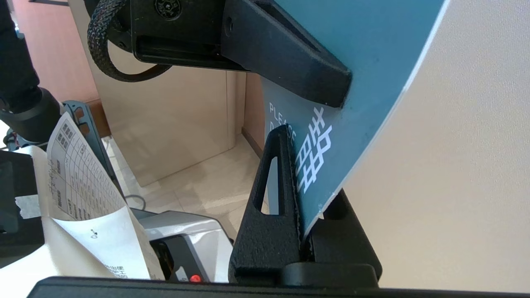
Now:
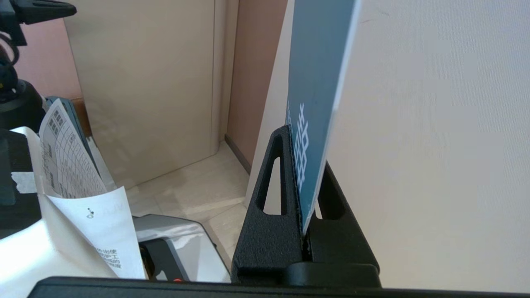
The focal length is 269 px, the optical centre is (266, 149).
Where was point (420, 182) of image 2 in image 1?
[443, 182]
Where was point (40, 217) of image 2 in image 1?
[43, 242]
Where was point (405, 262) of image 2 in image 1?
[427, 263]
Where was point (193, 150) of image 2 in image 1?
[211, 144]
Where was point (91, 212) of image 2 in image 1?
[94, 232]
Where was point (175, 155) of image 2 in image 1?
[193, 150]
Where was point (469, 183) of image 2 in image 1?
[499, 185]
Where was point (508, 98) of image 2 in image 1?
out of view
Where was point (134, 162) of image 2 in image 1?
[153, 158]
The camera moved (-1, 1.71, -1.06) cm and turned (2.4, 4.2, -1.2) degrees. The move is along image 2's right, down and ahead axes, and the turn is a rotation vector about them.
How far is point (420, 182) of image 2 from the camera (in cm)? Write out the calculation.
Same point in image 1: (443, 182)
Lens distortion: small
With the camera's turn undone = (443, 182) rotated by (-2.4, -4.2, 1.2) degrees = (416, 195)
Parallax in y = 195 − 182 = 13 px
Pixels from centre = 195 − 149 = 46 px
Depth = (focal length × move down − pixels from centre × move ahead) ÷ parallax = (269 × 1.71 − 46 × (-1.06)) ÷ 13 = (459.99 − (-48.76)) ÷ 13 = 508.75 ÷ 13 = 39.1 cm
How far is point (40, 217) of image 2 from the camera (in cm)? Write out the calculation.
Same point in image 1: (43, 242)
Lens distortion: small
With the camera's turn undone = (43, 242) rotated by (-2.4, -4.2, 1.2) degrees = (1, 256)
Parallax in x = 1 − 40 = -39 px
Pixels from centre = 1 − 266 = -265 px
Depth = (focal length × move right − pixels from centre × move ahead) ÷ parallax = (269 × (-1) − (-265) × (-1.06)) ÷ (-39) = (-269 − 280.9) ÷ (-39) = -549.9 ÷ (-39) = 14.1 cm
